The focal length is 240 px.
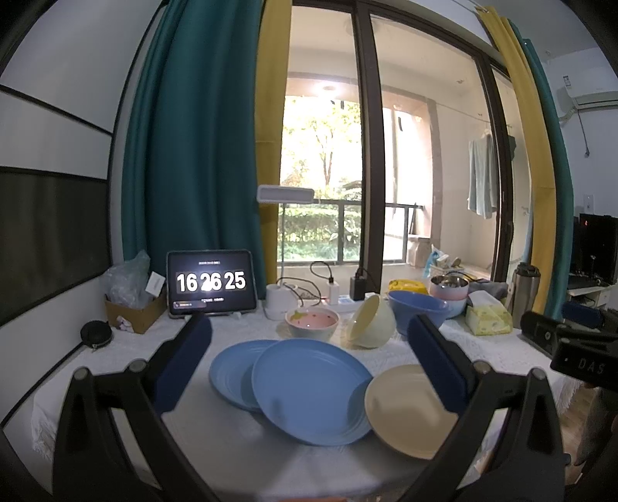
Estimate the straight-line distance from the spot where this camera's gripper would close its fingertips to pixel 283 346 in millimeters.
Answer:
251

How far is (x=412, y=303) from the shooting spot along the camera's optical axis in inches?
22.40

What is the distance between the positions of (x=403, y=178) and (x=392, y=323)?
224.0cm

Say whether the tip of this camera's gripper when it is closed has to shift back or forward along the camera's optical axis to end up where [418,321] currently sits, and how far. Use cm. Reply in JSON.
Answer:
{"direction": "back", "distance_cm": 3.1}

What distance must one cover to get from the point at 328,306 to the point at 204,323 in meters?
0.58

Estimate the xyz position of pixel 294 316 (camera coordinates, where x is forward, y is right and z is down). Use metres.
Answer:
(0.538, -0.031, 0.155)

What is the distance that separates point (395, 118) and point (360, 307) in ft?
7.82

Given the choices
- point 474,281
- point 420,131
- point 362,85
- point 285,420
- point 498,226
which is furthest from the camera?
point 420,131

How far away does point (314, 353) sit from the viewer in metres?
0.37

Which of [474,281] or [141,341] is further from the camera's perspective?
[474,281]

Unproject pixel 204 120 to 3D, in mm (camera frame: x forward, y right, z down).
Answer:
(571, -301, -378)

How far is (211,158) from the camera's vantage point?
1.979ft

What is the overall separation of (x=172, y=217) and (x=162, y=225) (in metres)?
0.04

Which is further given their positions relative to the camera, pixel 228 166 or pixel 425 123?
pixel 425 123

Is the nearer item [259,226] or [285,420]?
[285,420]

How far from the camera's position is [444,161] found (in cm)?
217.4

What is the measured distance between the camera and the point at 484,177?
1.49 m

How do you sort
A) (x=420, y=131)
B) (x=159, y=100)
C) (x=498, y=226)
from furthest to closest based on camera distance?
(x=420, y=131)
(x=498, y=226)
(x=159, y=100)

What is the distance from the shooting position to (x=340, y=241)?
2.33m

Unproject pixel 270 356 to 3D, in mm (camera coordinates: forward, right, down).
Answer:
(320, -54, 157)

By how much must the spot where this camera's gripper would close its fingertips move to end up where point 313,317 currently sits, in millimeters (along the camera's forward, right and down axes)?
(423, 14, 128)

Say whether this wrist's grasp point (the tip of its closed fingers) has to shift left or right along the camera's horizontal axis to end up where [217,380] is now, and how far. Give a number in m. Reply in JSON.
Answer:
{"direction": "left", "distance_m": 0.143}

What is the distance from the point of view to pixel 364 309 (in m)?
0.53

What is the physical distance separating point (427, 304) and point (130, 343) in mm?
721

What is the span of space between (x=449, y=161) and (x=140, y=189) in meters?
2.75

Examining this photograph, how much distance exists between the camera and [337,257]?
7.780 feet

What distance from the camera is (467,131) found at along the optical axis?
208.9 centimetres
